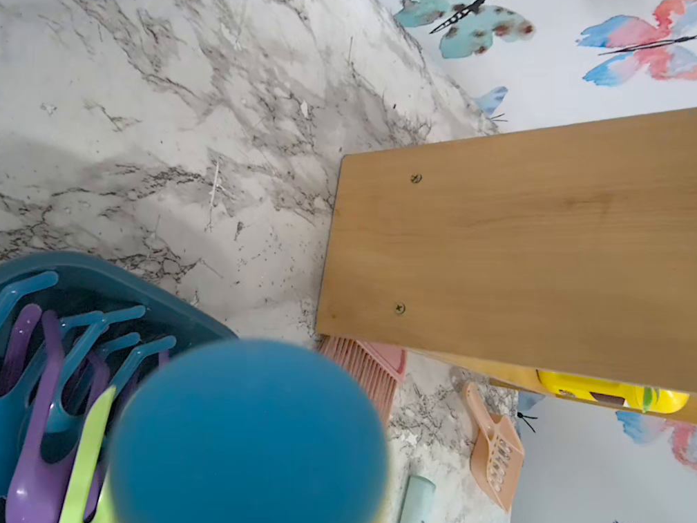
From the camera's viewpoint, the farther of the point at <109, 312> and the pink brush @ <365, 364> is the pink brush @ <365, 364>.
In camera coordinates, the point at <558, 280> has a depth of 31.7 cm.
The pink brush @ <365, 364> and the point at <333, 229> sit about 11.9 cm from each other.
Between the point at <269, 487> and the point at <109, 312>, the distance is 18.9 cm.
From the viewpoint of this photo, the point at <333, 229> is 40.6 cm away.
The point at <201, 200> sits 30.2 cm from the camera.
